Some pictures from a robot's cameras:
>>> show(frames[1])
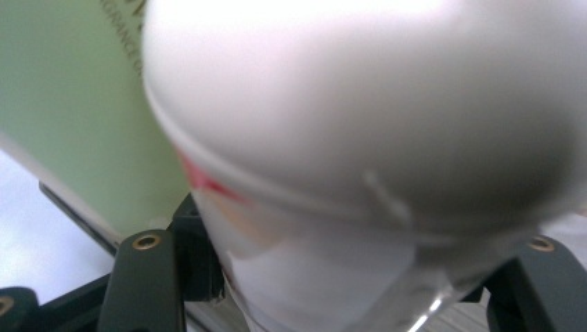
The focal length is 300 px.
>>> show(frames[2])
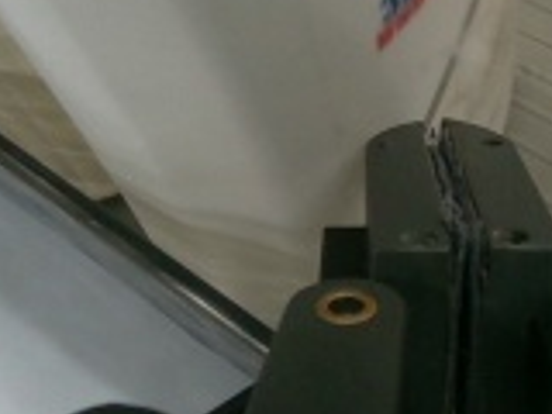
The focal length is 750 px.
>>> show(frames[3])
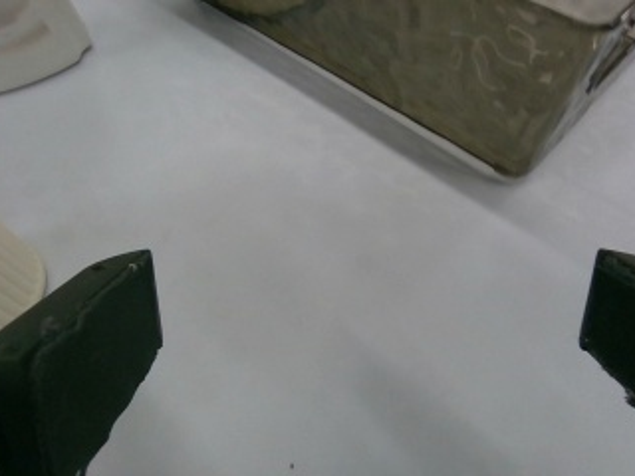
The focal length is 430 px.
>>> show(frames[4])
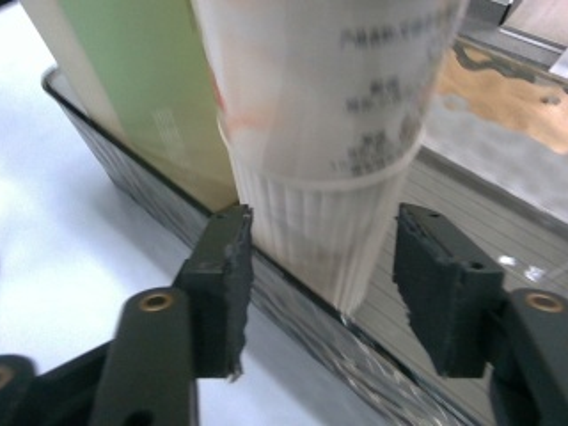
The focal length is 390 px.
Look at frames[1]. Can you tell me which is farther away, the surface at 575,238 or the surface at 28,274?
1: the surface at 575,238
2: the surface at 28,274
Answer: 2
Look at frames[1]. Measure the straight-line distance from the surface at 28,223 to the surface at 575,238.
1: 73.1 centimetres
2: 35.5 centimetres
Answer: 2
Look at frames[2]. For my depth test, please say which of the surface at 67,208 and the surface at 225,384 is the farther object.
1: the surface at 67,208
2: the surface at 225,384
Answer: 2
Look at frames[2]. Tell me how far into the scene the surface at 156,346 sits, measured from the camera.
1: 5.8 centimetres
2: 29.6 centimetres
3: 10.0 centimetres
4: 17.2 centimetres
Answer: 4
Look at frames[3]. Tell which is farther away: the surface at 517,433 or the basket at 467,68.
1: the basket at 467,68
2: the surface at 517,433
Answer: 1
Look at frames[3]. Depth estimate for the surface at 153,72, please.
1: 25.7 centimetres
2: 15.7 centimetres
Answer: 1
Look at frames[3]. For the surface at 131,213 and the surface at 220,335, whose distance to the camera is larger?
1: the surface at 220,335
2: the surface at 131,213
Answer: 2
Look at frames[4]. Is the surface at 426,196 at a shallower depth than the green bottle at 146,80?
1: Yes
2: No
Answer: 2
